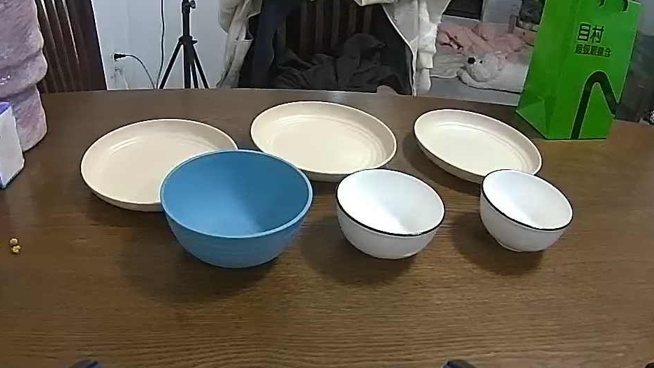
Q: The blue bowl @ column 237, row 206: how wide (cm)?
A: Looks like 14.8 cm.
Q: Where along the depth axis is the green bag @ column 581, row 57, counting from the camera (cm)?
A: I'd say 73.2 cm.
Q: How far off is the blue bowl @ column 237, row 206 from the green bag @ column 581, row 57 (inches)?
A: I'd say 25.0 in.
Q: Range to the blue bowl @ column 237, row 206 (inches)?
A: The depth is 23.0 in.
